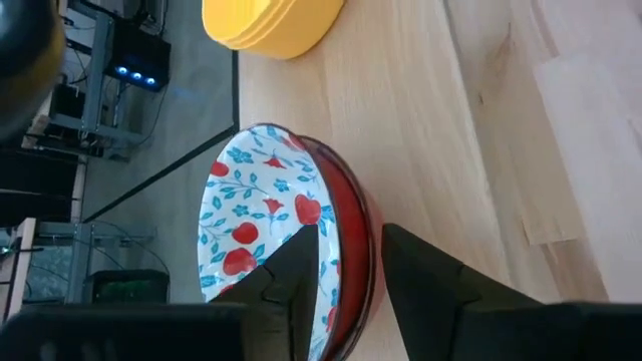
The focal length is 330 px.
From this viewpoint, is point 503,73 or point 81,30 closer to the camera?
point 503,73

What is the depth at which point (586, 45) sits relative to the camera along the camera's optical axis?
25.7 cm

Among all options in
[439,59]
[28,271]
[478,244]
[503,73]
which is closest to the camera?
[478,244]

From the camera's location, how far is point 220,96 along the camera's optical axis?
7.493 ft

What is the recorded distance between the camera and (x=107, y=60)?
277.0 cm

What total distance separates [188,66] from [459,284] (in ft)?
10.194

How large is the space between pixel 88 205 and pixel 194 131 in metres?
2.440

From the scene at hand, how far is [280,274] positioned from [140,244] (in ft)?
10.104

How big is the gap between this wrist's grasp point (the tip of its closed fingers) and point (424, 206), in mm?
75

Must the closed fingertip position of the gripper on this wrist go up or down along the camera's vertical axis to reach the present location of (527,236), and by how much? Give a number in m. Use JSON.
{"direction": "down", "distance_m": 0.024}

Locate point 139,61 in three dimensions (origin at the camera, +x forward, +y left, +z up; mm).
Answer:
(2887, 1644, 1096)

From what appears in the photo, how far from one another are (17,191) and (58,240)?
4.420 feet

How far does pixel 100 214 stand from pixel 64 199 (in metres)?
0.373

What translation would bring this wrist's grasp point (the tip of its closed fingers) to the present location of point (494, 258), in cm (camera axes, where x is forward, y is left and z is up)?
(3.5, -6.6, -1.4)

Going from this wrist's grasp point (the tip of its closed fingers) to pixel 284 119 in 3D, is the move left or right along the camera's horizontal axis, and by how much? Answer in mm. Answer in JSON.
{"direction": "left", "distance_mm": 41}

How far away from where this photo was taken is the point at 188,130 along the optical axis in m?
2.545

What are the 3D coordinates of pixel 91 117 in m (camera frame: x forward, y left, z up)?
(2.825, 2.034, 0.580)

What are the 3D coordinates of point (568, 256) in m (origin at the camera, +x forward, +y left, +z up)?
(0.243, -0.185, -0.055)

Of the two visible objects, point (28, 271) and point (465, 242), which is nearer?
point (465, 242)

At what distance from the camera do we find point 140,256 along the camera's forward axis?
265.3cm

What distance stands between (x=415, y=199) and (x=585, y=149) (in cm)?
17.1

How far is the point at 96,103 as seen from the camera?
2864 millimetres

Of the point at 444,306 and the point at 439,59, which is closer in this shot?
the point at 444,306

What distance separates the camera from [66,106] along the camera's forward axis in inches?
111.00

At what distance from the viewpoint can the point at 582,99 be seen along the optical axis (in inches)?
9.94

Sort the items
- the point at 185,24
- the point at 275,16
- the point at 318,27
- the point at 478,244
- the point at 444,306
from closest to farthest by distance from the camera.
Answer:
the point at 444,306 → the point at 478,244 → the point at 275,16 → the point at 318,27 → the point at 185,24

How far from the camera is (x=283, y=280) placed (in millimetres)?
67
